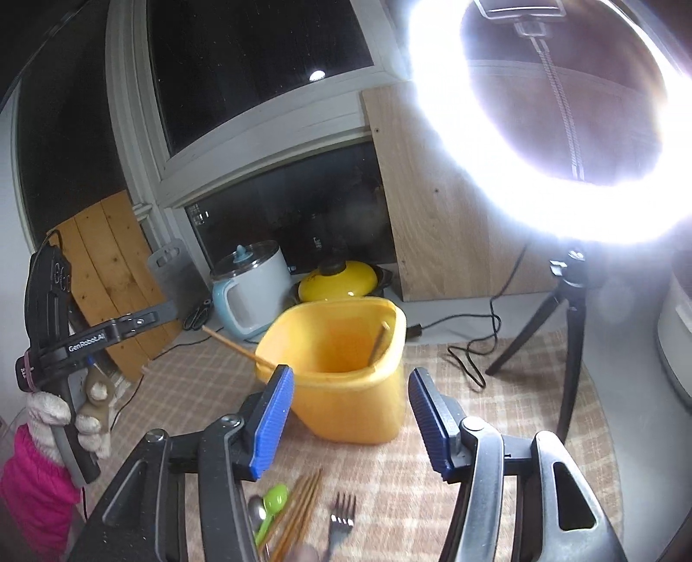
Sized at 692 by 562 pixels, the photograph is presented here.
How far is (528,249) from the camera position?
0.399 m

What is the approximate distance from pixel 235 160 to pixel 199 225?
11.95 inches

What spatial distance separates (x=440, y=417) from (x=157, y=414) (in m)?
0.549

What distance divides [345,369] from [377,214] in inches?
14.81

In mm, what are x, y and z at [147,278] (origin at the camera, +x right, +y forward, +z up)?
(-548, 573, 60)

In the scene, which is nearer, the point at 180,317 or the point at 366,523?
the point at 366,523

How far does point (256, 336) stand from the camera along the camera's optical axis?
54.1 centimetres

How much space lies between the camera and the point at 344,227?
0.610m

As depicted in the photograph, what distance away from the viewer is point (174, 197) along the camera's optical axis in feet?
1.920

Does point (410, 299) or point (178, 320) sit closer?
point (410, 299)

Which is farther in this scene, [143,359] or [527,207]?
[143,359]

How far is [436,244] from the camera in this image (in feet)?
1.484

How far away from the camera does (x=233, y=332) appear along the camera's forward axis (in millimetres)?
505

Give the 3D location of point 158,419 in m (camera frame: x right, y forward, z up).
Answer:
(-0.368, 0.379, -0.231)

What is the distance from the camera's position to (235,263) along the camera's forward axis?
20.73 inches

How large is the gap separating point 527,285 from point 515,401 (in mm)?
261

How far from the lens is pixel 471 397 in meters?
0.299
